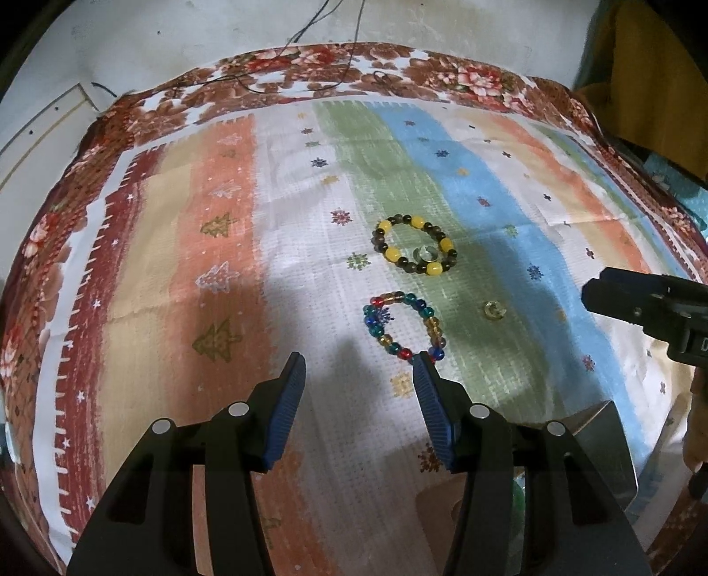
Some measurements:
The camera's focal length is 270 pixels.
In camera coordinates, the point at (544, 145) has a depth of 0.485 metres.
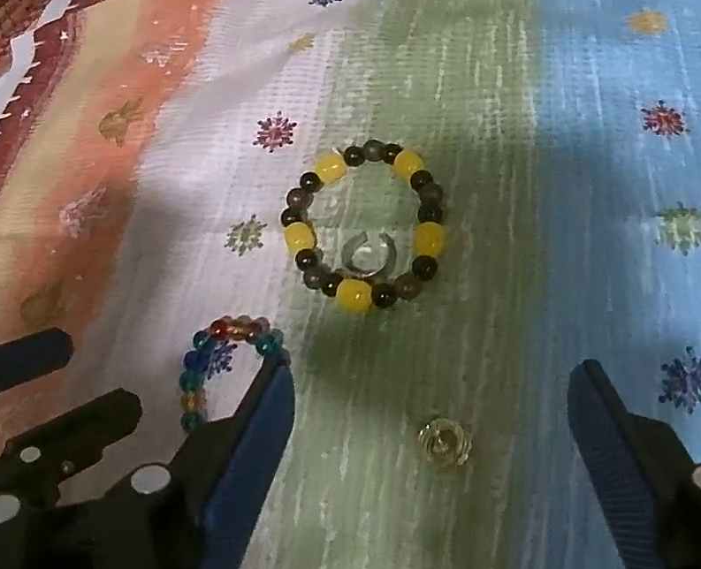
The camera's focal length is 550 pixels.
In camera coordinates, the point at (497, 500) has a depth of 0.171 metres.
